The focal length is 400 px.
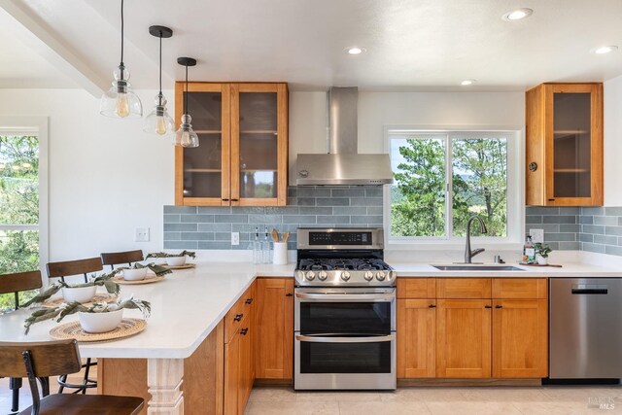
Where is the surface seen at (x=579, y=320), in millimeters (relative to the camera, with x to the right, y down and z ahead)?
(1948, 817, 2922)

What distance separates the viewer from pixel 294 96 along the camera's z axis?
11.6ft

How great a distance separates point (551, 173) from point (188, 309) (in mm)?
2988

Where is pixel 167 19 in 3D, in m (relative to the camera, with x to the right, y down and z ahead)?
(-0.77, -1.01, 2.18)

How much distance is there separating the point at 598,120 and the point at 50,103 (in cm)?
458

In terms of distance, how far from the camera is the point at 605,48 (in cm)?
255

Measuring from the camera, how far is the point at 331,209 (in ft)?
11.6

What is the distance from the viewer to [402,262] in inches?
135

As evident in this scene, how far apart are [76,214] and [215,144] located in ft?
4.60

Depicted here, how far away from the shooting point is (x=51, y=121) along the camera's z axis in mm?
3473

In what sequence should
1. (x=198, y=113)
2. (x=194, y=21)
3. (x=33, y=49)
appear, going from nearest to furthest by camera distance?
(x=194, y=21)
(x=33, y=49)
(x=198, y=113)

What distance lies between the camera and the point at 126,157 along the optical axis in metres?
3.51

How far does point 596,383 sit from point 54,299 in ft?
11.9

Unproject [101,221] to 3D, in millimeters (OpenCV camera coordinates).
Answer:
(-1820, 118, 3502)

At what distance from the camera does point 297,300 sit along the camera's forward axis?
2.91 metres

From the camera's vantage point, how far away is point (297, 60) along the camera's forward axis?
278cm

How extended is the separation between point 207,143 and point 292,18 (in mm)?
1409

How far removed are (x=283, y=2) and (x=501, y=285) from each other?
2.40 metres

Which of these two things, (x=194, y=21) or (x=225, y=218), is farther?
(x=225, y=218)

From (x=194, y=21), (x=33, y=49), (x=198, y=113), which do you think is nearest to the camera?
(x=194, y=21)

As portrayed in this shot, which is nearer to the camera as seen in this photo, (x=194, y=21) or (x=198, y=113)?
(x=194, y=21)

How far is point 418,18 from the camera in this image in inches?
84.4

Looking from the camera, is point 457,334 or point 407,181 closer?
point 457,334
